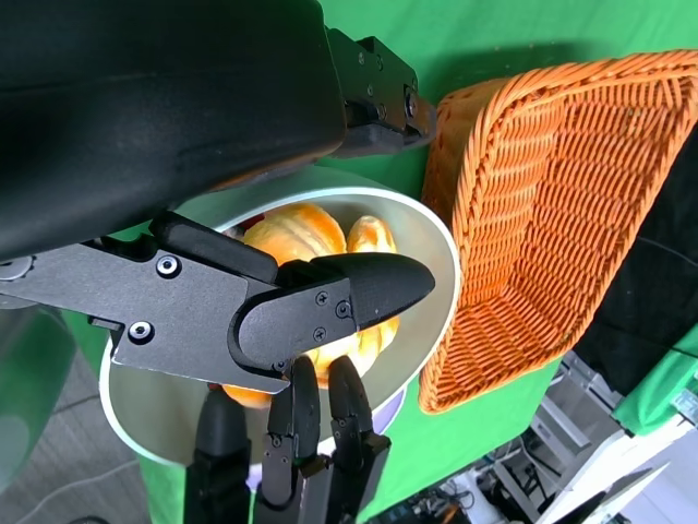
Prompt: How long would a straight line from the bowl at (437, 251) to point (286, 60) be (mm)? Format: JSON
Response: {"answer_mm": 179}

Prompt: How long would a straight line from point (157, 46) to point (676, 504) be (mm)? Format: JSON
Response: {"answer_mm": 5657}

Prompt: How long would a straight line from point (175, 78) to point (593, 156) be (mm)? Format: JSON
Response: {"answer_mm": 350}

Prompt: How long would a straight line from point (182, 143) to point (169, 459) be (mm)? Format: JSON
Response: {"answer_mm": 213}

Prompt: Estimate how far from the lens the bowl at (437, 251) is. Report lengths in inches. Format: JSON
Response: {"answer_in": 10.1}

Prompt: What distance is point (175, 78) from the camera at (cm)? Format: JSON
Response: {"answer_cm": 7.7}

